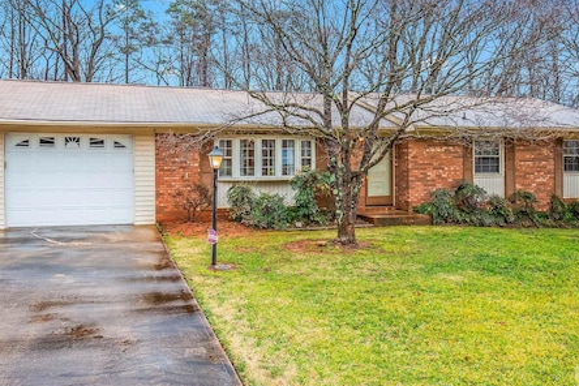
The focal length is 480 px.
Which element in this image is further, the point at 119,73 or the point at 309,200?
the point at 119,73

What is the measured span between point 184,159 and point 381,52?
212 inches

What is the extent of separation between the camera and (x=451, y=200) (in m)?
12.4

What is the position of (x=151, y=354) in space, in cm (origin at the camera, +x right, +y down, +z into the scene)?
(-106, 124, 384)

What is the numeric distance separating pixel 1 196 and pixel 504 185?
484 inches

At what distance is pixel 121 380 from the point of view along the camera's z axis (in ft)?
11.1

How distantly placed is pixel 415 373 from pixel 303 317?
4.73 feet

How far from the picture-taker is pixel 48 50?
20517 mm

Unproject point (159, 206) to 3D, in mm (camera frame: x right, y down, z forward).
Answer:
(-2990, 303, 11200)

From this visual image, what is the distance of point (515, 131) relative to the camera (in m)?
10.1

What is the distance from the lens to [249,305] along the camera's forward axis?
513 cm

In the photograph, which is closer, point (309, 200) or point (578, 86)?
point (309, 200)

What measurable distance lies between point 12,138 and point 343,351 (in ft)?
30.6

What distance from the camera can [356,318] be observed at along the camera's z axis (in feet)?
15.4

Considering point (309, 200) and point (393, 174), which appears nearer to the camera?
point (309, 200)

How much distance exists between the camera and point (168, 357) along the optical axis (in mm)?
3767

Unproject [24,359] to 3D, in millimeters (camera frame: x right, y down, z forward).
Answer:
(-1992, 1242, 3726)

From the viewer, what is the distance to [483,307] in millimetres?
5103

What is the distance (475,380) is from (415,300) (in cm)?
189

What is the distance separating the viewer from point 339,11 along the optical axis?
7.96 metres

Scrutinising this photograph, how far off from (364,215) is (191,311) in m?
7.75

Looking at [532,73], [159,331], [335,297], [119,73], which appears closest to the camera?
[159,331]

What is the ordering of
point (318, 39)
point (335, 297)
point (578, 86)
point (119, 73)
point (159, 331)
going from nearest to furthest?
point (159, 331) → point (335, 297) → point (318, 39) → point (578, 86) → point (119, 73)
